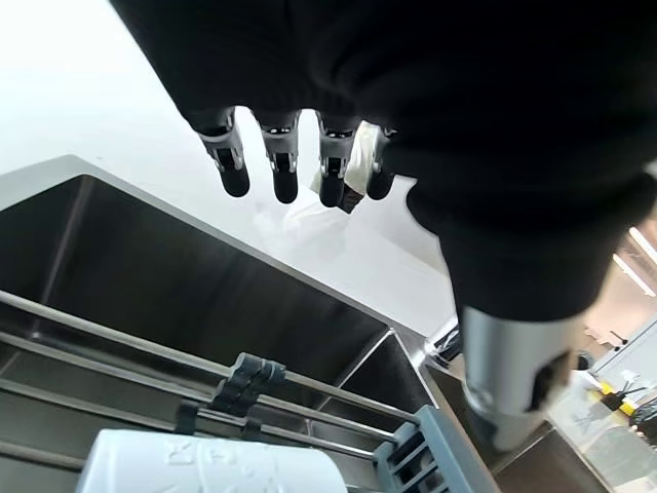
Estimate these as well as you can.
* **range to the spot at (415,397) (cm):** 35
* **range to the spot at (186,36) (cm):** 6
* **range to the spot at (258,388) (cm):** 24
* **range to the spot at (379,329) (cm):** 47
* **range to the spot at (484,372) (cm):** 7
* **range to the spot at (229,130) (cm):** 15
